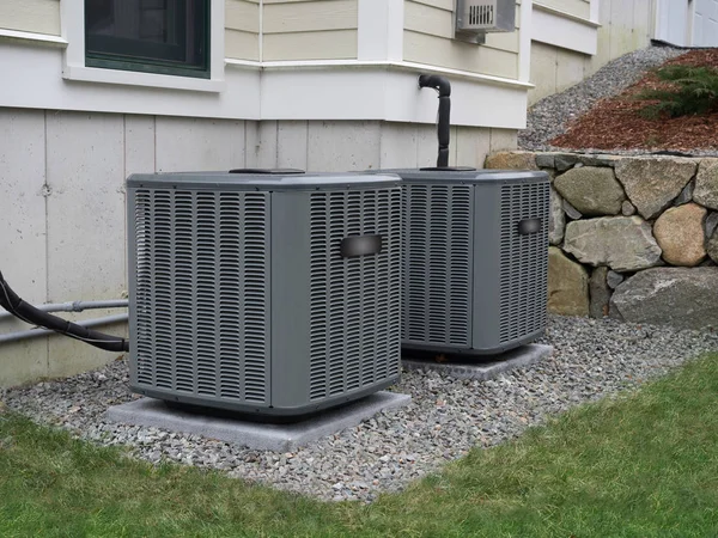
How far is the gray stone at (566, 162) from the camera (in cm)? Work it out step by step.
Endpoints: (554, 162), (578, 162)
Actual size ~ 16.0 cm
Size in the image = 578 - 554 = 24 px
Focal length ~ 1080 px
Depth = focal length * actual size / size in the image = 1080 * 16.0 / 24 = 720.0 cm
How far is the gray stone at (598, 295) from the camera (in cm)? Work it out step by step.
Endpoints: (599, 267), (600, 318)
Actual size ~ 33.8 cm
Size in the image = sqrt((600 - 599)**2 + (318 - 267)**2) = 51 px
Depth = focal length * actual size / size in the image = 1080 * 33.8 / 51 = 715.8 cm
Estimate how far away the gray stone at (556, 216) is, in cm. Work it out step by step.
Endpoints: (554, 189), (553, 245)
Actual size ~ 37.6 cm
Size in the image = sqrt((554 - 553)**2 + (245 - 189)**2) = 56 px
Depth = focal length * actual size / size in the image = 1080 * 37.6 / 56 = 725.1 cm
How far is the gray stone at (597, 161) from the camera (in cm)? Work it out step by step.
Endpoints: (581, 158), (617, 160)
Actual size ~ 23.8 cm
Size in the image = sqrt((617 - 581)**2 + (160 - 158)**2) = 36 px
Depth = focal length * actual size / size in the image = 1080 * 23.8 / 36 = 714.0 cm
